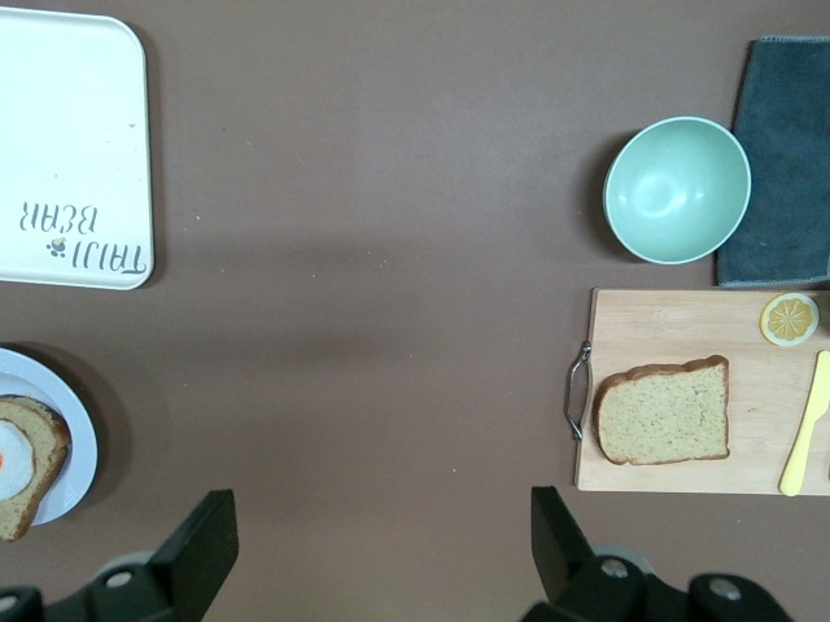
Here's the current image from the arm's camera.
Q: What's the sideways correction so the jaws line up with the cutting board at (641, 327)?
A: Looks like 25.3 centimetres to the right.
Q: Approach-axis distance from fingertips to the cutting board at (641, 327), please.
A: 37.1 centimetres or so.
